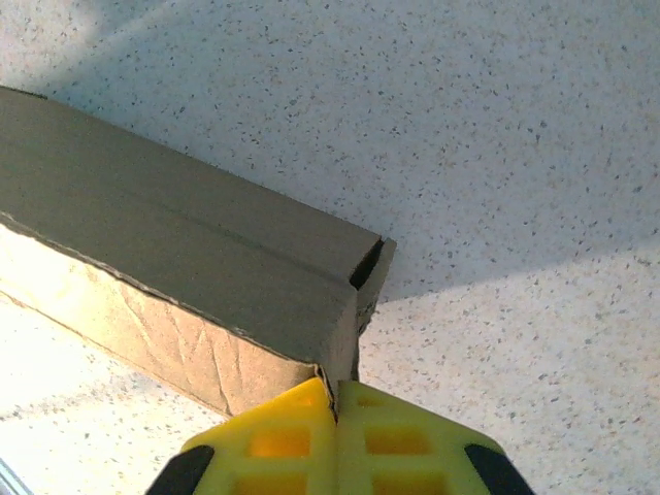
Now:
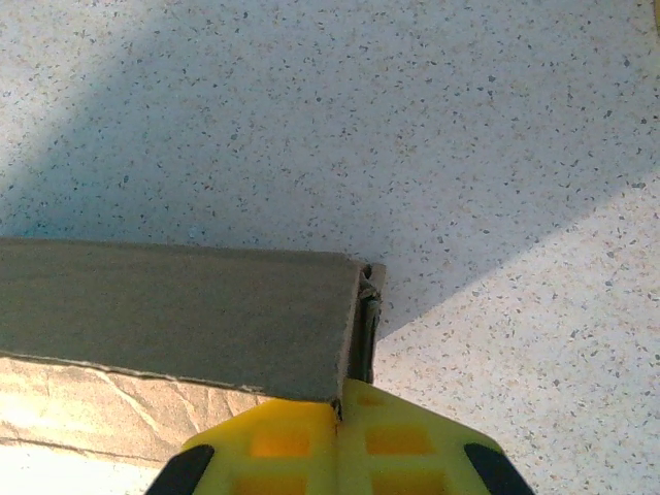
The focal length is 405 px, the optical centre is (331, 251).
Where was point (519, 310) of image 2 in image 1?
[500, 340]
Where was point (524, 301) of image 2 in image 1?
[507, 334]
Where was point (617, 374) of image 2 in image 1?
[568, 425]
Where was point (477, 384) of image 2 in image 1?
[441, 394]
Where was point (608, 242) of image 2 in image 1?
[600, 305]
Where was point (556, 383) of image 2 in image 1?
[512, 415]
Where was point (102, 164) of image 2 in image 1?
[164, 89]
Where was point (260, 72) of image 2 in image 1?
[335, 51]
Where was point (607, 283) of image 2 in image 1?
[587, 341]
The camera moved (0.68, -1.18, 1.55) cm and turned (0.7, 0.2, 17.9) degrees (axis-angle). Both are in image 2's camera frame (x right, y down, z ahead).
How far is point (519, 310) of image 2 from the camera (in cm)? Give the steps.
Same point in image 1: (500, 340)
Lens distortion: small
Without the rotation = (500, 340) rotated by (-0.7, -0.2, -17.9) degrees = (519, 289)
Shift in y = 289 - 310 = -21 px
Pixels from centre = 289 - 251 = 38 px
Depth = (focal length * move down - pixels from centre * move ahead) / shift = (405 * (-1.18) - 38 * 1.55) / (-21) = (-477.9 - 58.9) / (-21) = -536.8 / (-21) = 25.6 cm
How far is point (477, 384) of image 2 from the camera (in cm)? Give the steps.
Same point in image 1: (441, 394)
Lens distortion: small
Without the rotation = (441, 394) rotated by (-0.7, -0.2, -17.9) degrees = (479, 359)
Shift in y = 359 - 384 = -25 px
Pixels from centre = 359 - 251 = 108 px
Depth = (focal length * move down - pixels from centre * move ahead) / shift = (405 * (-1.18) - 108 * 1.55) / (-25) = (-477.9 - 167.4) / (-25) = -645.3 / (-25) = 25.8 cm
